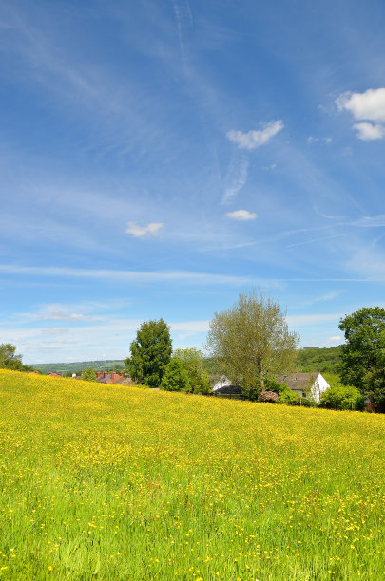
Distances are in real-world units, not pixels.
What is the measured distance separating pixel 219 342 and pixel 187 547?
4994cm

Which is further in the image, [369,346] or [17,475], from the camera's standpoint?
[369,346]

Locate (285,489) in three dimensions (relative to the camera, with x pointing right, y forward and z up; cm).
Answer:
(235, 917, -502)

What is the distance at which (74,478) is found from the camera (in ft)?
30.1

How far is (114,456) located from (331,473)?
6655mm

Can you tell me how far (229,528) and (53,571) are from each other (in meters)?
3.05

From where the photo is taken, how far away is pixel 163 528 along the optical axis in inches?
255

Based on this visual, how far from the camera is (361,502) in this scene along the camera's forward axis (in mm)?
8031

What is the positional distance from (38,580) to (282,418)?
24.4 meters

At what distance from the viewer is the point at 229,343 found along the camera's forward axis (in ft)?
172

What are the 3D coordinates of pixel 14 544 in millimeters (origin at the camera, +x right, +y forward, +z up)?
(-2698, 5520, -3859)

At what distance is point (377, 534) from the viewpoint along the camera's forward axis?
6.64m

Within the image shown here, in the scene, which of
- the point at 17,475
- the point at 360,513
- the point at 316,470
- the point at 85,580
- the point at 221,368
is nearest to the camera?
the point at 85,580

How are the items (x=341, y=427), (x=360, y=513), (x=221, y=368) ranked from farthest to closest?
(x=221, y=368), (x=341, y=427), (x=360, y=513)

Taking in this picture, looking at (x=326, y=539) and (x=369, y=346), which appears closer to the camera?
(x=326, y=539)

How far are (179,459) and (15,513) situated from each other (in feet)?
19.2

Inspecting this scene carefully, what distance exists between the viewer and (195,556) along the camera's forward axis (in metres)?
5.36

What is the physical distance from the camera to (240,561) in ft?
17.2

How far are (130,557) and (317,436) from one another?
50.2ft

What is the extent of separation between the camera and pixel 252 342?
167 ft

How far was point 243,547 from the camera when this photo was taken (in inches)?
230

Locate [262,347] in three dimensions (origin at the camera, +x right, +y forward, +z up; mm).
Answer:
(9737, 50344, -7960)

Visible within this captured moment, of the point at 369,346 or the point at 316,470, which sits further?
the point at 369,346
